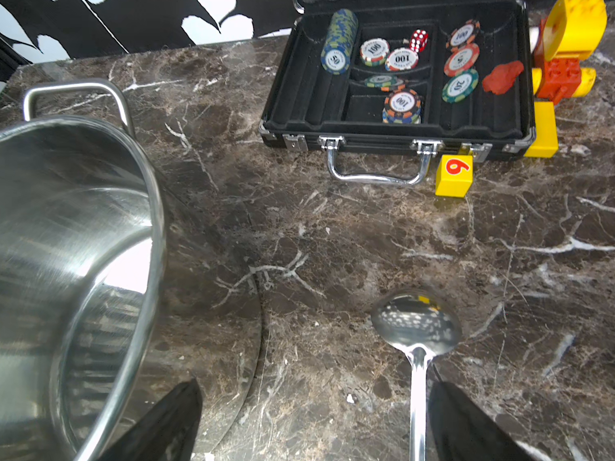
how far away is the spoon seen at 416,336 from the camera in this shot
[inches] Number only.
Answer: 8
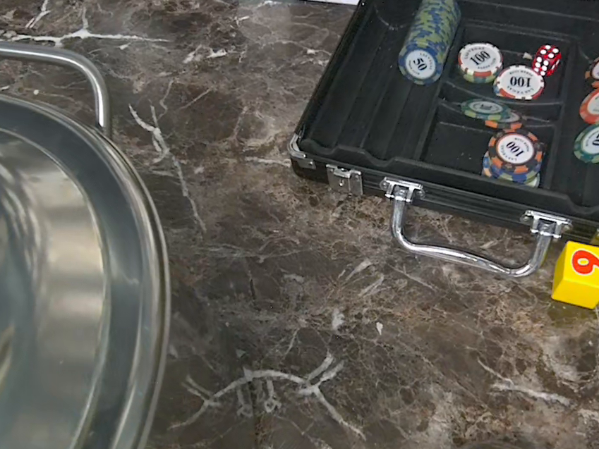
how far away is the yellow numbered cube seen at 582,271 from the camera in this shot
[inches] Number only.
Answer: 11
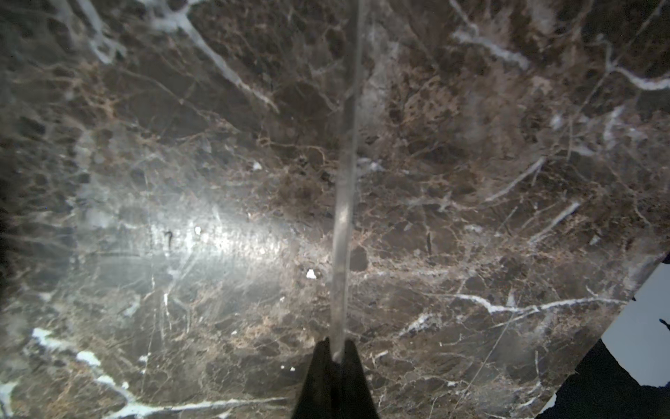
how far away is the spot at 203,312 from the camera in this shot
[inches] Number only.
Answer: 5
